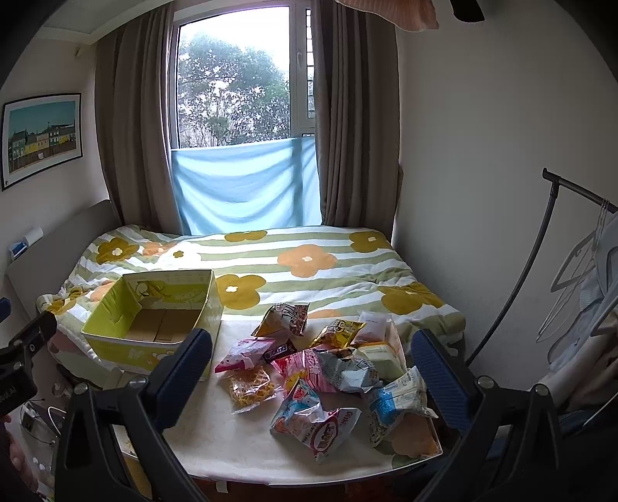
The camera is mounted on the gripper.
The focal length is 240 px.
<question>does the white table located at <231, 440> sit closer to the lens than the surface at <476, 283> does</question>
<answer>Yes.</answer>
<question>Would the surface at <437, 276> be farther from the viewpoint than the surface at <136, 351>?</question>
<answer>Yes.</answer>
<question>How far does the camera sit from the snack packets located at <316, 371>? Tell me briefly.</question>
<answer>It's 14.5 inches away.</answer>
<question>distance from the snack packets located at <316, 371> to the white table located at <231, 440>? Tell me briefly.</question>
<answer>Somewhere around 7.8 inches.</answer>
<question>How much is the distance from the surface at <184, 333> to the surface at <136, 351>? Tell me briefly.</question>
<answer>About 6.5 inches, straight-line.</answer>
